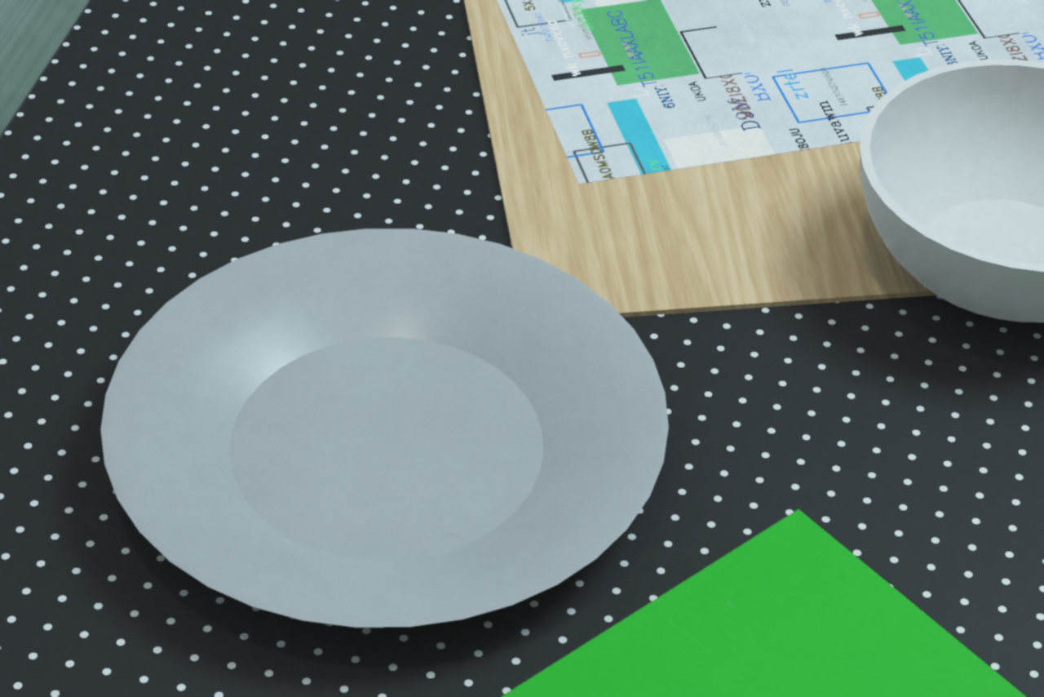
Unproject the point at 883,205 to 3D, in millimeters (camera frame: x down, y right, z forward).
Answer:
(-43, 108, 712)

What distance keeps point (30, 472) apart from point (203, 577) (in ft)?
0.267

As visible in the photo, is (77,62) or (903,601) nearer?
(903,601)

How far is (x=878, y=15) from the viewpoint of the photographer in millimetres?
855

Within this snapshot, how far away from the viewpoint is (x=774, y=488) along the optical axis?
0.686 meters

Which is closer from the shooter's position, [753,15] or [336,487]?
[336,487]

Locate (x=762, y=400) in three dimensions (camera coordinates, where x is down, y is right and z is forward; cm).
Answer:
(1.5, 7.1, 71.2)

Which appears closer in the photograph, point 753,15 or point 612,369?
point 612,369

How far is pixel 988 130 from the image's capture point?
773mm

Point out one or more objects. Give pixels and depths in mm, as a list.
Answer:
- plate (384, 428): 691 mm

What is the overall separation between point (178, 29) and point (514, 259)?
0.185 metres

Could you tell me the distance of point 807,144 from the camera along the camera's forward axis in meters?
0.799

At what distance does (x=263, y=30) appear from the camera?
84.3cm

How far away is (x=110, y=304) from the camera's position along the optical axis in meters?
0.736

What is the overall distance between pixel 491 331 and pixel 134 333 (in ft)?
0.357

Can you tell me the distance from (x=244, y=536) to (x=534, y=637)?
0.084 metres

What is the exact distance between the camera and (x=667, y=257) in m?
0.756

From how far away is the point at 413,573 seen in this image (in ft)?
2.115
